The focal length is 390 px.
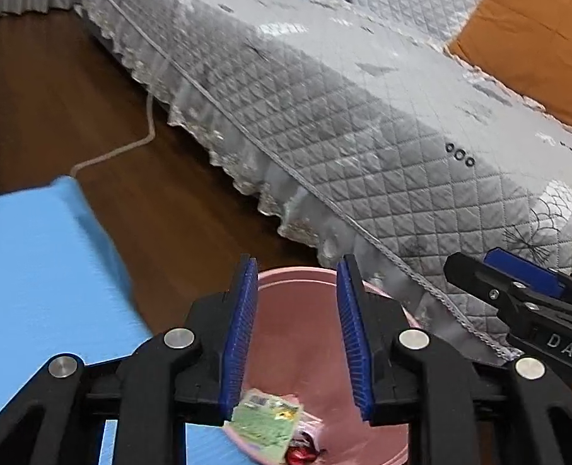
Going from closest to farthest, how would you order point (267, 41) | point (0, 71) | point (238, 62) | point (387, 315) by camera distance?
point (387, 315) → point (267, 41) → point (238, 62) → point (0, 71)

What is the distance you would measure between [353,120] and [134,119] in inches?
30.28

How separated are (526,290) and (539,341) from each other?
1.21 inches

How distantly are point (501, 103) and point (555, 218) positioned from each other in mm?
392

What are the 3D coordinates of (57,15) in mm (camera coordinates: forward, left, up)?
(1595, 1268, 1109)

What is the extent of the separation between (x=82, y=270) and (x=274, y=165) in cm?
50.1

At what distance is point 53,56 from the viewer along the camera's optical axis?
4.118ft

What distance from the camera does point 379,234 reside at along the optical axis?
637 mm

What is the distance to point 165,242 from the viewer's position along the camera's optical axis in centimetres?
79.7

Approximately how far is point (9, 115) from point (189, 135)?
1.947ft

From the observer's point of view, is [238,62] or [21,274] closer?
[21,274]

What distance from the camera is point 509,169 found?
47.5 centimetres

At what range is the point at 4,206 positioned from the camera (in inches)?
13.22

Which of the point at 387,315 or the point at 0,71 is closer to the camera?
the point at 387,315

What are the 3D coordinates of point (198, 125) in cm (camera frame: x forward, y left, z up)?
(90.2, 21.4, 25.6)

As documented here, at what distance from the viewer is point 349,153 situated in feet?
2.052

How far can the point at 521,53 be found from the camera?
2.559ft

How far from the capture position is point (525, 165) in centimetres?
49.9

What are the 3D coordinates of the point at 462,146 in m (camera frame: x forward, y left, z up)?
(0.498, -0.249, 0.115)

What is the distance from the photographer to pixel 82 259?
1.086 feet

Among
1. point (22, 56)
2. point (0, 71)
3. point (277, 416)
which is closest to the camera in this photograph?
point (277, 416)

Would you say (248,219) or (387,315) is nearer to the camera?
(387,315)

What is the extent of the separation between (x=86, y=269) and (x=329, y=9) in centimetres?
98.7
